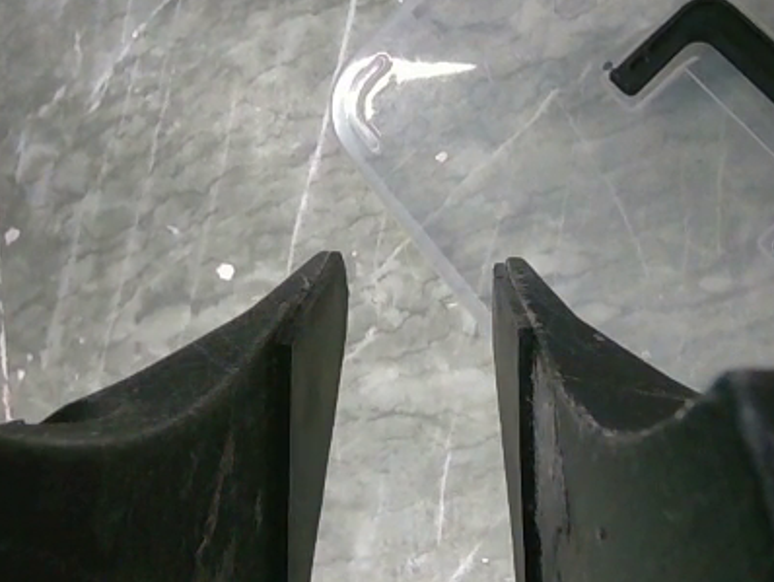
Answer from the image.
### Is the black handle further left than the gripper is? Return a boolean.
false

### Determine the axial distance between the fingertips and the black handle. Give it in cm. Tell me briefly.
Around 9.9 cm to go.

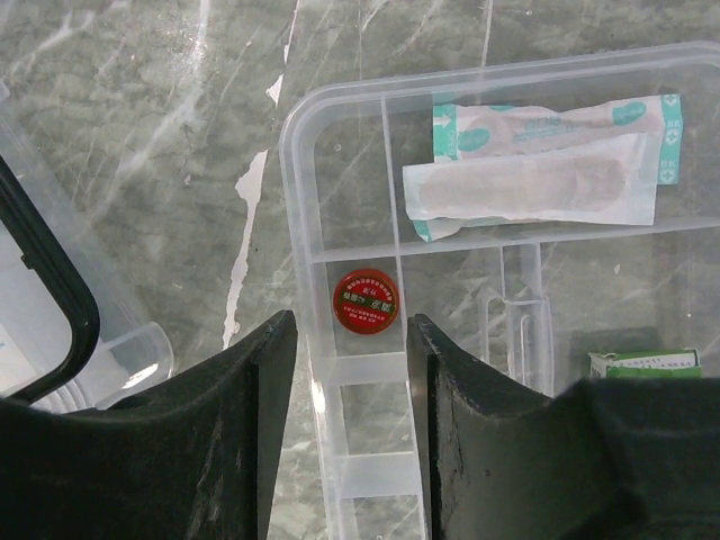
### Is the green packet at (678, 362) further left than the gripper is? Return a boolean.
false

